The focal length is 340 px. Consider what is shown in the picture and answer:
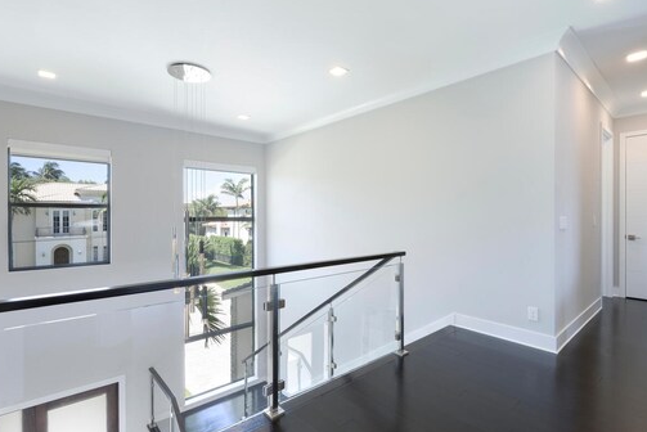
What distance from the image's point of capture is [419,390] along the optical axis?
242cm

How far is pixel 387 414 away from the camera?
212 cm

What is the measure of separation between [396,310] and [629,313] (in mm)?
3276

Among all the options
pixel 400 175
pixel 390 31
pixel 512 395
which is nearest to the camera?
pixel 512 395

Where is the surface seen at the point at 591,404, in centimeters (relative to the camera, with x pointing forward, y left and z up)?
(227, -174, -123)

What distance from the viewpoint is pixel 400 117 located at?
4.22 m

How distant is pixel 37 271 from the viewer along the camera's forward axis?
4013 mm

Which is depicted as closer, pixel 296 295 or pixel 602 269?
pixel 296 295

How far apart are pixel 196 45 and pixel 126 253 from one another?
307 cm

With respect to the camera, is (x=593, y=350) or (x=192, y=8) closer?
(x=192, y=8)

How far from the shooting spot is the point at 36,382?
2.04 meters

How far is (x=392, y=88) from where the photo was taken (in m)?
4.02

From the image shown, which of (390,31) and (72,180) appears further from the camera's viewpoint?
(72,180)

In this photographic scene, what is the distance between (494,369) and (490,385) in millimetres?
278

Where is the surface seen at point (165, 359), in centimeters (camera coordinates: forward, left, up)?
(258, 123, -111)

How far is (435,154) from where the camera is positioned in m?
3.84

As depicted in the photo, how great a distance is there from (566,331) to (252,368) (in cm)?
294

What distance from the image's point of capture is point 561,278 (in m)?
3.16

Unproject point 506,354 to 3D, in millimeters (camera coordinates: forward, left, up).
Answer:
(3011, -1587, -1209)

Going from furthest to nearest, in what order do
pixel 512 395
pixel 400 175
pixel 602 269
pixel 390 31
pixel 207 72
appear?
pixel 602 269
pixel 400 175
pixel 207 72
pixel 390 31
pixel 512 395

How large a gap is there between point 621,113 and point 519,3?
12.3 ft

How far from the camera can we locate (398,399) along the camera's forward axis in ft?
7.55

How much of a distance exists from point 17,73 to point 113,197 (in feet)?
5.51
